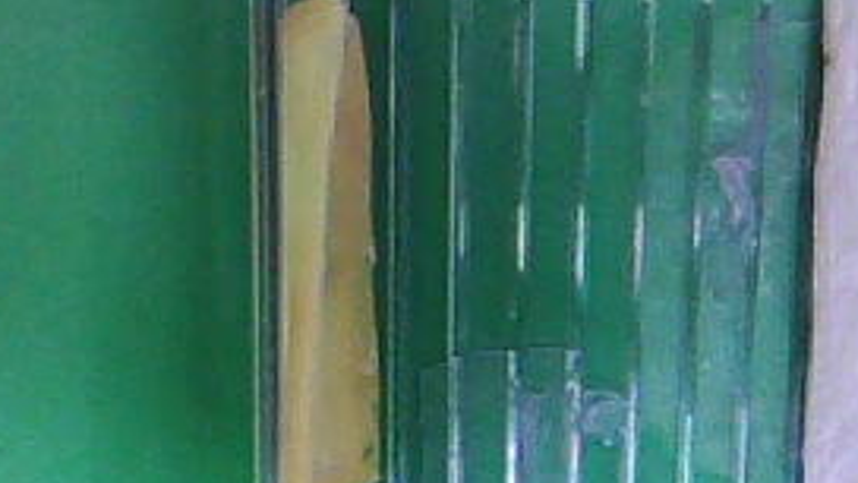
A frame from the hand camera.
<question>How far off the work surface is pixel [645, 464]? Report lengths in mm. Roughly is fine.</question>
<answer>Its height is 0 mm.</answer>
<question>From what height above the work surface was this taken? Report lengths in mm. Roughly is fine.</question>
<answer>The camera is at 279 mm.</answer>
